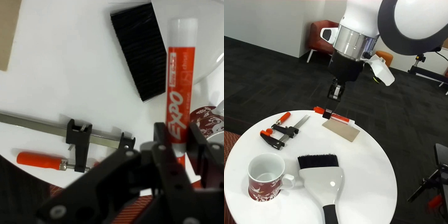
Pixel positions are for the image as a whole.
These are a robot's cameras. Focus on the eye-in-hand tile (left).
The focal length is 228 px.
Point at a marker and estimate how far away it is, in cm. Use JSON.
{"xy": [180, 80], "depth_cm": 14.4}
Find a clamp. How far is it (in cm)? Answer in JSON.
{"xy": [79, 140], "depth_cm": 40.7}
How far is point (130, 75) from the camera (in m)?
0.38
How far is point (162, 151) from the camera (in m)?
0.12
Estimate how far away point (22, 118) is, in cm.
40.3
